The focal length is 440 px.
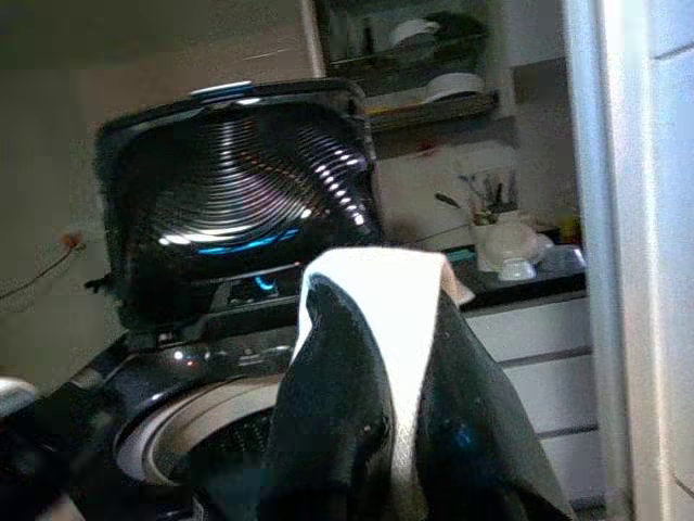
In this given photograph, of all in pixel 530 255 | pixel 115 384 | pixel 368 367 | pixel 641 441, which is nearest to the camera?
pixel 368 367

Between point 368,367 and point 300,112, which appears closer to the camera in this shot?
point 368,367

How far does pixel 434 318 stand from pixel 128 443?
78.3 cm

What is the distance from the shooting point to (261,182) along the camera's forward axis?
29.81 inches

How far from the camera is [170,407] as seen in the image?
0.773 metres

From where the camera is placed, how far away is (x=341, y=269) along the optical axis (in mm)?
86

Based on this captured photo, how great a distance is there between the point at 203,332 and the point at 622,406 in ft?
2.106

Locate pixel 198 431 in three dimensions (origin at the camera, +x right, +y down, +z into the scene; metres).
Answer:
(-0.258, 0.307, 0.762)

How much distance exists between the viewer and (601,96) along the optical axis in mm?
295

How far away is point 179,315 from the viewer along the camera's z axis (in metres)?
0.787

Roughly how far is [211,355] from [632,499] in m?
0.623

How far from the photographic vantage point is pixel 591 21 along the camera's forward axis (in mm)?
289

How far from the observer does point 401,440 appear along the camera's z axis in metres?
0.061

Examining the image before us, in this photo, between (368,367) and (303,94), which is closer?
(368,367)

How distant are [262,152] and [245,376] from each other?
0.383 meters

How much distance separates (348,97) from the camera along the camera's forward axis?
2.622ft

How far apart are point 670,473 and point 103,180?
865 mm

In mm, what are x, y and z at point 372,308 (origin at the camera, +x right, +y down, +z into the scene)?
(4, 9, 75)

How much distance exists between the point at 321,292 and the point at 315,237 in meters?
0.679

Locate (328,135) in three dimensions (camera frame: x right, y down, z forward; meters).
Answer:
(-0.034, -0.210, 0.770)

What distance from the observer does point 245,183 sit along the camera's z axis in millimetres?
758

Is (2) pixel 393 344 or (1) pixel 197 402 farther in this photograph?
(1) pixel 197 402

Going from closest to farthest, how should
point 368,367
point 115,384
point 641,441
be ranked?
point 368,367, point 641,441, point 115,384
